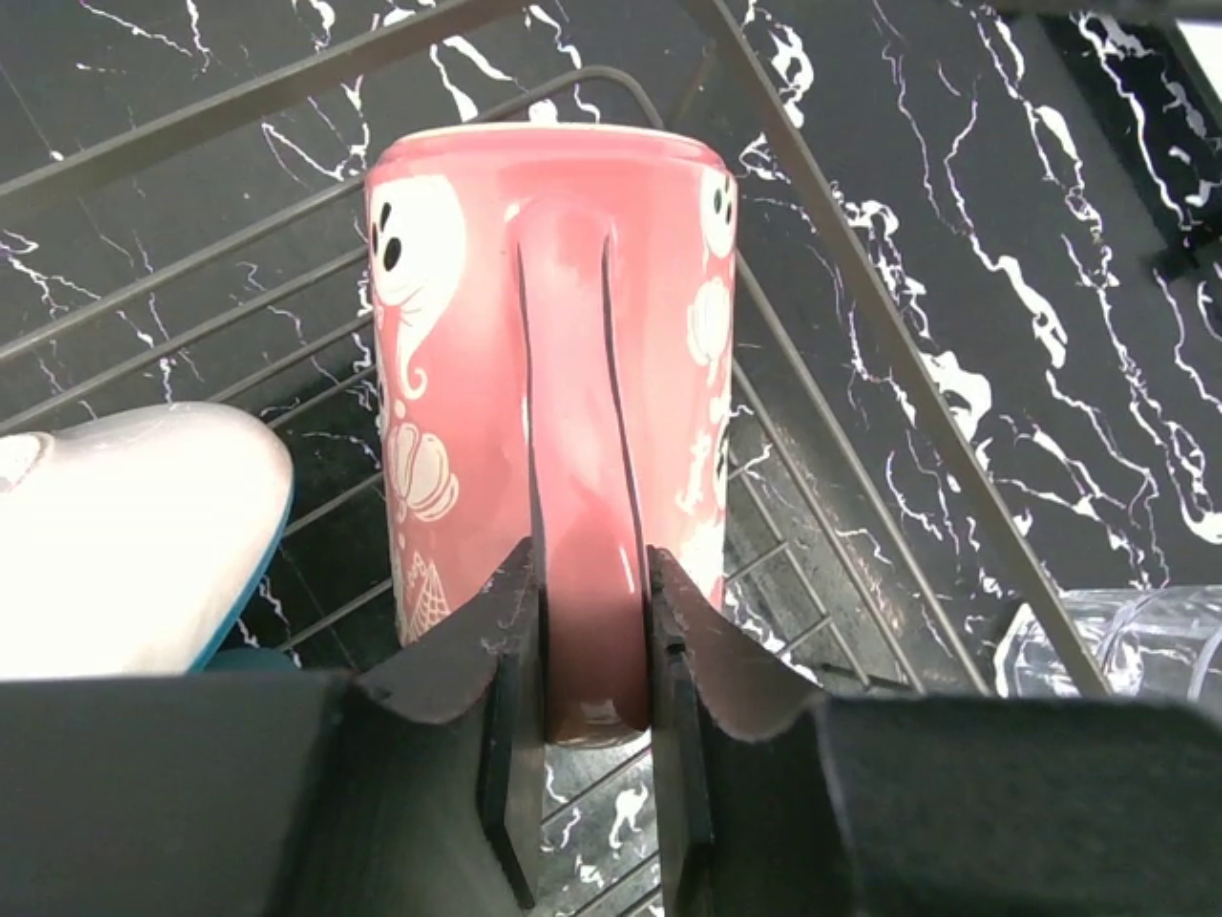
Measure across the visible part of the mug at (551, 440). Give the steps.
Actual span ≈ 10.4 cm
Opposite edges: (551, 125), (551, 740)
Span in pixels = 740 − 125 = 615 px
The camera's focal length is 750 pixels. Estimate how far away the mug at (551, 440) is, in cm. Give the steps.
Depth = focal length × actual span / span in pixels = 750 × 10.4 / 615 = 12.7 cm
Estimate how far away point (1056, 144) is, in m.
0.32
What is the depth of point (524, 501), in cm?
14.9
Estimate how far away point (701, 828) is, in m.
0.06
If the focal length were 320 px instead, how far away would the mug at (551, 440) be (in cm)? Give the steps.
Depth = focal length × actual span / span in pixels = 320 × 10.4 / 615 = 5.4 cm
